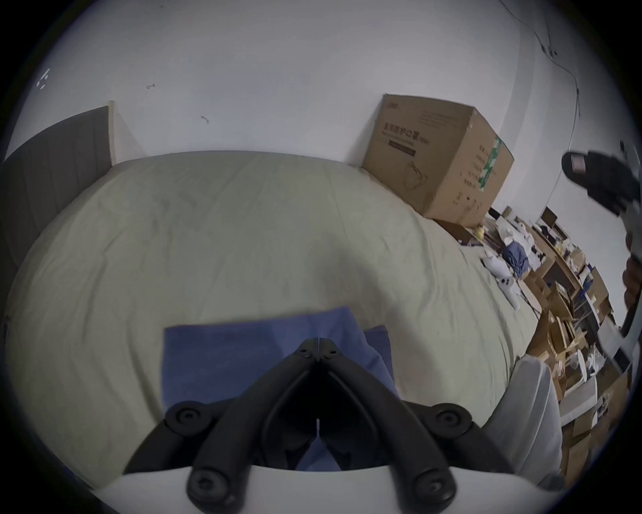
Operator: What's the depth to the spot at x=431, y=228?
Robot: 0.596 m.
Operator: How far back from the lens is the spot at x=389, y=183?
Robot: 0.862 m.
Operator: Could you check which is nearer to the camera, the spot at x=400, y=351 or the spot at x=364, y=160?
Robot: The spot at x=400, y=351.
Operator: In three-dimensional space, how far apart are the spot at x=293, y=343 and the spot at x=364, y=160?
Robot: 1.148 m.
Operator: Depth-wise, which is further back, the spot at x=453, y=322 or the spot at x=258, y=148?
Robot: The spot at x=258, y=148.
